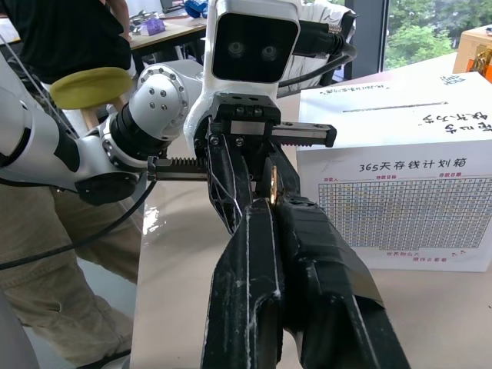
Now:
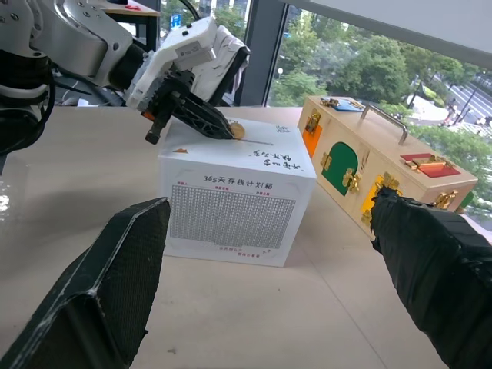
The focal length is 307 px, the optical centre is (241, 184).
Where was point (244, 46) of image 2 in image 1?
[349, 10]
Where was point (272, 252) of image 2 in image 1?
[467, 253]
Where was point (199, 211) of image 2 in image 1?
[356, 212]
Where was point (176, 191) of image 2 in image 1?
[324, 191]
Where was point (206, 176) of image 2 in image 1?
[362, 165]
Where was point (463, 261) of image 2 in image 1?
on the gripper
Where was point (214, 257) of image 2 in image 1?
[380, 265]
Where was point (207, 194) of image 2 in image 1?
[365, 188]
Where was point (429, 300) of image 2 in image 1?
on the gripper
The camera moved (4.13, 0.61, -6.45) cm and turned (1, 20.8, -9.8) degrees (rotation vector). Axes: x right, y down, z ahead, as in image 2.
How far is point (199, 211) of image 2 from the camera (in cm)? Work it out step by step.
Same point in image 1: (356, 212)
Lens distortion: small
Corrected for the turn = (356, 212) rotated by (-1, -20.8, 9.8) degrees = (234, 224)
Parallax in x = 234 − 199 = 35 px
Pixels from centre = 234 − 241 = -7 px
Depth = (focal length × move right − pixels from centre × move ahead) / parallax = (307 × 4.13 − (-7) × (-6.45)) / 35 = (1267.91 − 45.15) / 35 = 1222.76 / 35 = 34.9 cm
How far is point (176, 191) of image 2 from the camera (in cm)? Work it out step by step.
Same point in image 1: (324, 191)
Lens distortion: small
Corrected for the turn = (324, 191) rotated by (-1, -20.8, 9.8) degrees = (208, 200)
Parallax in x = 208 − 176 = 32 px
Pixels from centre = 208 − 241 = -33 px
Depth = (focal length × move right − pixels from centre × move ahead) / parallax = (307 × 4.13 − (-33) × (-6.45)) / 32 = (1267.91 − 212.85) / 32 = 1055.06 / 32 = 33.0 cm
